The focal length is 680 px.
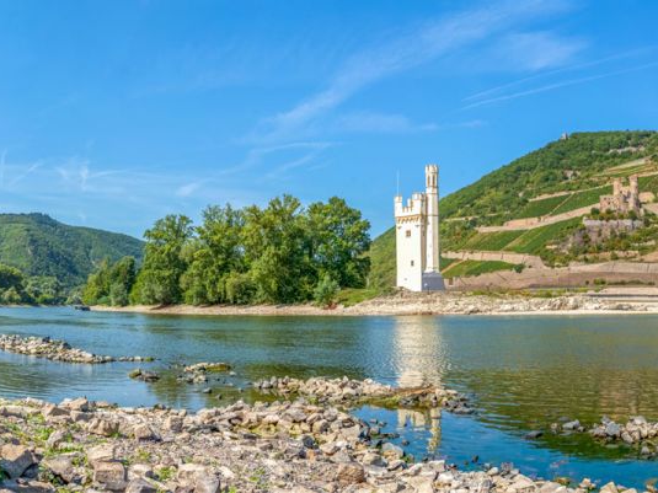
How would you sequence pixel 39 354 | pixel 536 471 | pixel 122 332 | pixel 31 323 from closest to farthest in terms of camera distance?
1. pixel 536 471
2. pixel 39 354
3. pixel 122 332
4. pixel 31 323

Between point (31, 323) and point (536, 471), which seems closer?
point (536, 471)

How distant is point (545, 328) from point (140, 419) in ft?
148

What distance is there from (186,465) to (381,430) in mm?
7942

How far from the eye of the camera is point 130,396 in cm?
2338

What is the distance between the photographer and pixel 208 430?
52.1ft

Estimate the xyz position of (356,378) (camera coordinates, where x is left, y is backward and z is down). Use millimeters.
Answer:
(-1111, -28113, 5417)

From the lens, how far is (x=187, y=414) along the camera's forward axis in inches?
727

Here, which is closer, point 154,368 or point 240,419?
point 240,419

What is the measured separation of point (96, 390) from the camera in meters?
24.6

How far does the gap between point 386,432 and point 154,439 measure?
7.06 meters

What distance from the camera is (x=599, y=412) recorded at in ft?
67.4

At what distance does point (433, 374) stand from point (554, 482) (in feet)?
52.1

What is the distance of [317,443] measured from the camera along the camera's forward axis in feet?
52.6

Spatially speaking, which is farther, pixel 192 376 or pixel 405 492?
pixel 192 376

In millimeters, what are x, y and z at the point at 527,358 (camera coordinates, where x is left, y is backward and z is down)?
(-9961, -34531, 5638)

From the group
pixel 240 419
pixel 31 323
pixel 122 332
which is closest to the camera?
pixel 240 419

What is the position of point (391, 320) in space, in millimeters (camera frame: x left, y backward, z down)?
(-6485, -70794, 7650)

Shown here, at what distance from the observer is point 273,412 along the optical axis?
1859 cm

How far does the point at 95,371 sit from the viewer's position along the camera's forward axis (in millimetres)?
30047

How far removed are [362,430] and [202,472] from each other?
23.7 ft

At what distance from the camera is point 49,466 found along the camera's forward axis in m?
9.71

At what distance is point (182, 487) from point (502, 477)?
6634 mm
